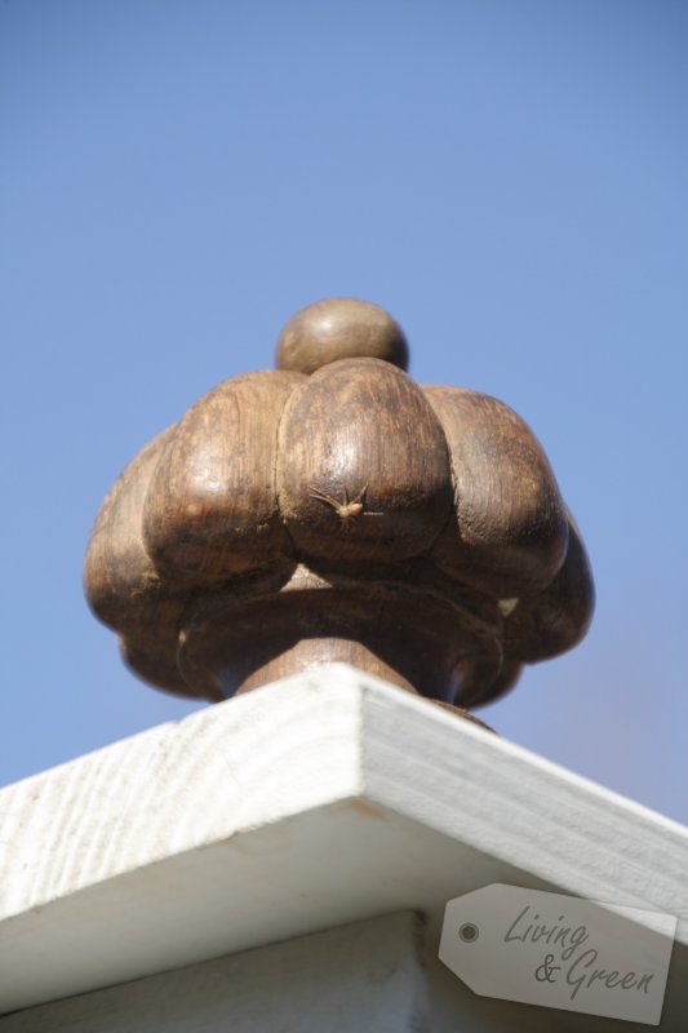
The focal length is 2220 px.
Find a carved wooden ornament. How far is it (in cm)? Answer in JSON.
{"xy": [341, 527], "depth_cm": 46.3}
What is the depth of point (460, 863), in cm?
39.0
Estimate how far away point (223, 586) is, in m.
0.484
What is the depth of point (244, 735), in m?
0.383
